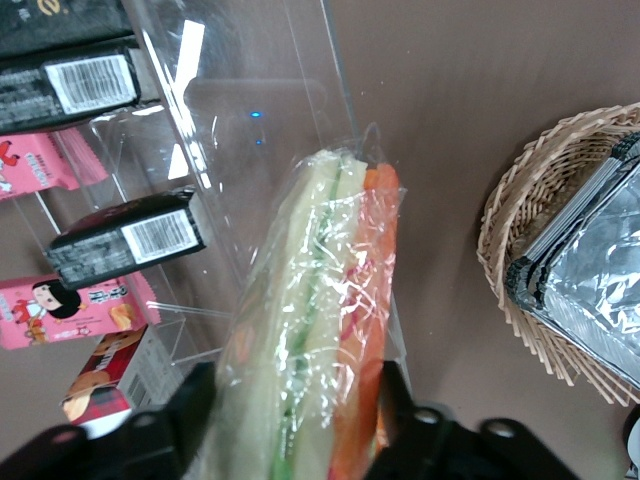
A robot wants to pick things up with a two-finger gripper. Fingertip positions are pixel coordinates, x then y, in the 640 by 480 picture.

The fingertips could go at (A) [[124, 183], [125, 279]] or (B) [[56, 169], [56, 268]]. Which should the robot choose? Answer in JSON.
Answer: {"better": "A", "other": "slips"}

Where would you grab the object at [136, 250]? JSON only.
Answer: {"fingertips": [[127, 179], [169, 267]]}

